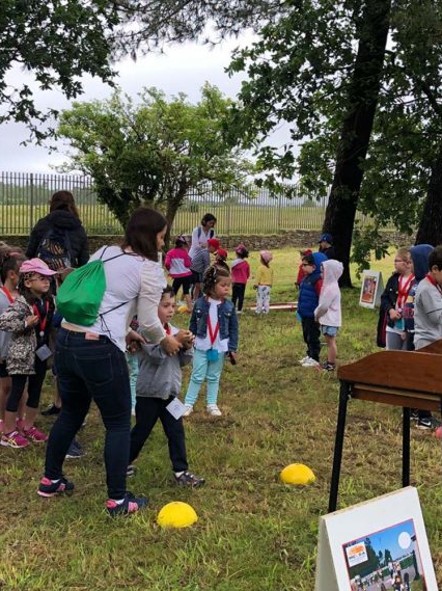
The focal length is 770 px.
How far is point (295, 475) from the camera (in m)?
5.031
